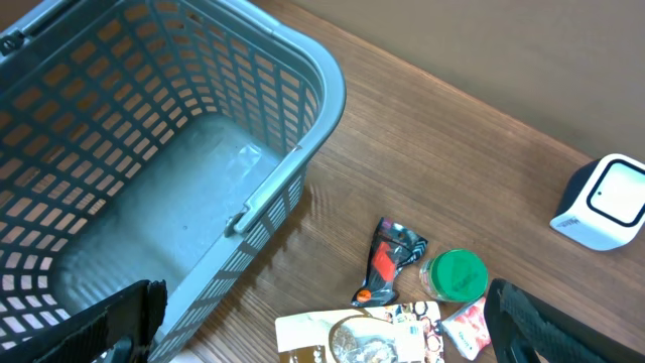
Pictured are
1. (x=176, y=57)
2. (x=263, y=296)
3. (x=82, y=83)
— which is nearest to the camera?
(x=82, y=83)

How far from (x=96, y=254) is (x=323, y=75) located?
1.469 ft

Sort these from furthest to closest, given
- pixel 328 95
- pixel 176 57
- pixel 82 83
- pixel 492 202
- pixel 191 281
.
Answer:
1. pixel 492 202
2. pixel 176 57
3. pixel 82 83
4. pixel 328 95
5. pixel 191 281

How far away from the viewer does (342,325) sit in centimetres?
46.5

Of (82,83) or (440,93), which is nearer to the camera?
(82,83)

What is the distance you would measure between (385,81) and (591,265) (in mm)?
457

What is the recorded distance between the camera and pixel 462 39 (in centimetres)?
54.7

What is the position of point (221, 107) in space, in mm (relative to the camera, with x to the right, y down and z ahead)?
(-170, -124, 545)

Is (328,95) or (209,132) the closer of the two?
(328,95)

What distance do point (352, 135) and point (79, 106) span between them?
397mm

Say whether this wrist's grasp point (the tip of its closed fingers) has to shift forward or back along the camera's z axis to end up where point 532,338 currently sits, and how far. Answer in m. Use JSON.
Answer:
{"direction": "back", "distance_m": 0.021}

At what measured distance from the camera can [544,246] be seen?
51.7cm

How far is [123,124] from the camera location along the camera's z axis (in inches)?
18.24

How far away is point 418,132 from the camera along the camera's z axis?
586mm

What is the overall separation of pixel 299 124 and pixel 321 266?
0.227 metres

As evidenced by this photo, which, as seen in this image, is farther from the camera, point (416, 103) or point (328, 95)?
point (416, 103)

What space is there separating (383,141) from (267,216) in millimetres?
307

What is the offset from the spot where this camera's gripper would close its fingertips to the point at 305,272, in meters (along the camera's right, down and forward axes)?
(-0.026, 0.106, 0.408)

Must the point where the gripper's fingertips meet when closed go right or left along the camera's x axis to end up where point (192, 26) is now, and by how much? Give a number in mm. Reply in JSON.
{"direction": "left", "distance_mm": 155}

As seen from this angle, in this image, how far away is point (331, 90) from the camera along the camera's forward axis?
0.282 metres

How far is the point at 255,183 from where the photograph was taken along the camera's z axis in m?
0.530

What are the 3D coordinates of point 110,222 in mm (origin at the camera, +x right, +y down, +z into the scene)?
(-332, 63, 507)

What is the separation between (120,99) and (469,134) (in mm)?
554

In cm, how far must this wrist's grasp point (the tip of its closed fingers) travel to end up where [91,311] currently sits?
5.6

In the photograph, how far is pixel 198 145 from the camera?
1.812ft

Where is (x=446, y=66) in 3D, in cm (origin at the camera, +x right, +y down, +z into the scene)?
(23.1, -21.7, 60.9)

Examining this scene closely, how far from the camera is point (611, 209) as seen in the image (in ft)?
1.534
